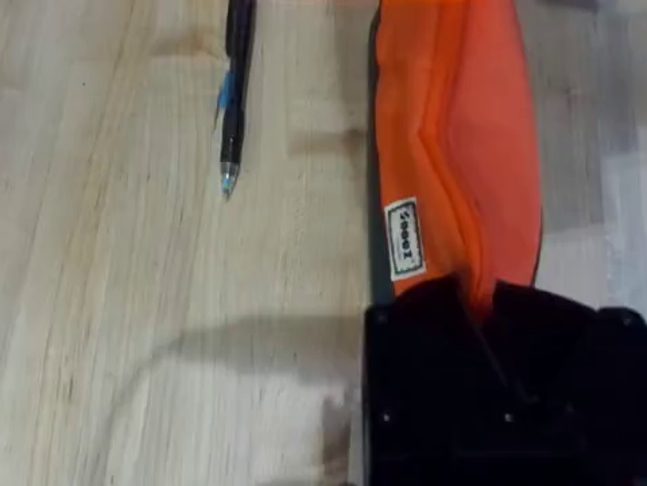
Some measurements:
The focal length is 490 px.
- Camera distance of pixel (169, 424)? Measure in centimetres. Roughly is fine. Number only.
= 25
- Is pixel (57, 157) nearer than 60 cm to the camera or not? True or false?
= True
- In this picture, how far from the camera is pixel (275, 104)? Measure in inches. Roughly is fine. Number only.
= 12
